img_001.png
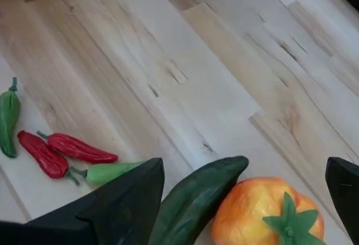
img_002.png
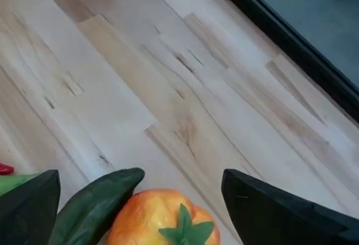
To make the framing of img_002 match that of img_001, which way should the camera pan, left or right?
left
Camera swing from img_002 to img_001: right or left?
left
